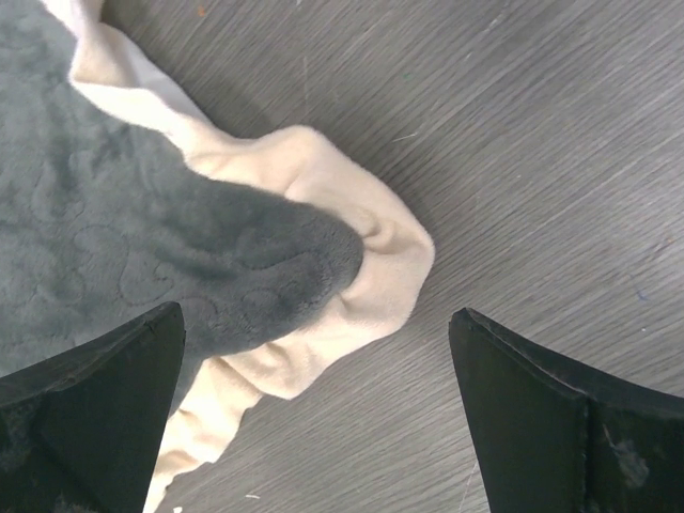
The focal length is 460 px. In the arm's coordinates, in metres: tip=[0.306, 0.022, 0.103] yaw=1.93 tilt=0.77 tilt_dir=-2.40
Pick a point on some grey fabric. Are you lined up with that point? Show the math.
Grey fabric: at (55, 229)
Spot straight below the gripper: (374, 273)
Offset right in the image ≈ -0.184 m
Offset up in the image ≈ 0.017 m
Image right, in the arm's axes = (cos(yaw), sin(yaw)) = (cos(1.93), sin(1.93)) = (-0.352, 0.936)
Image up, in the arm's axes = (-sin(yaw), cos(yaw)) = (-0.936, -0.352)
Move = offset right × image right + offset up × image up = -0.184 × (-0.352, 0.936) + 0.017 × (-0.936, -0.352) = (0.049, -0.178) m
Target = tip + move = (0.306, 0.022) + (0.049, -0.178) = (0.355, -0.156) m
Distance to move = √(0.049² + (-0.178)²) = 0.185 m
Lined up (within 0.02 m)? 0.185 ≥ 0.02, so no
